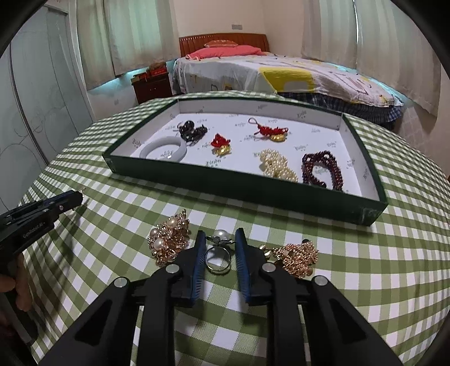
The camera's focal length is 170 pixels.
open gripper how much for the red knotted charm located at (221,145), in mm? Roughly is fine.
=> 26
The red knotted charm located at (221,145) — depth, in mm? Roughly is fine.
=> 214
